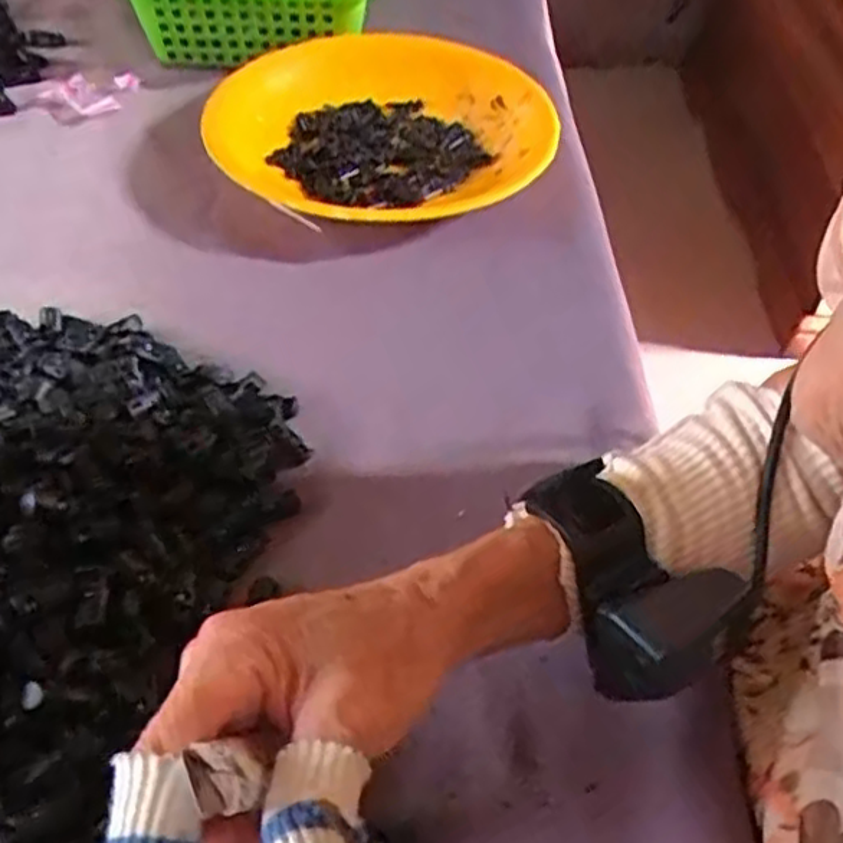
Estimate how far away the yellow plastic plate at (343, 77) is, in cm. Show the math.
Edges: (200, 128), (561, 128)
Actual span: about 26.1 cm
Apparent span = 561 - 200 = 361 px
Focal length: about 860 px
Distance from the camera = focal length * actual span / apparent span = 860 * 26.1 / 361 = 62.2 cm
